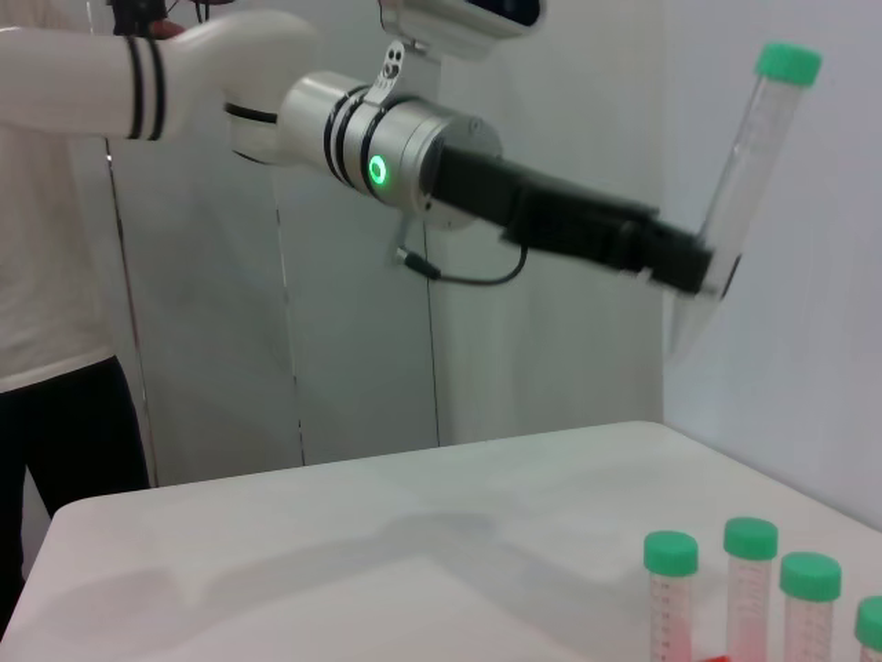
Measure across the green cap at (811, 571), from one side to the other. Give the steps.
Actual size ≈ 1.9 cm
Edge pixels: (811, 553), (811, 600)
Size in pixels = 600 - 553 = 47 px
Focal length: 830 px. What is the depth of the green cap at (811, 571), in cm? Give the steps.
Depth = focal length × actual size / size in pixels = 830 × 1.9 / 47 = 33.6 cm
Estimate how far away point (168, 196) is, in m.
2.018
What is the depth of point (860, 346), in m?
0.669
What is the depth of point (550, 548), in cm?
64.3
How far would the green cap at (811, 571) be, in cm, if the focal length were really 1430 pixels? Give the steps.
Depth = focal length × actual size / size in pixels = 1430 × 1.9 / 47 = 57.8 cm
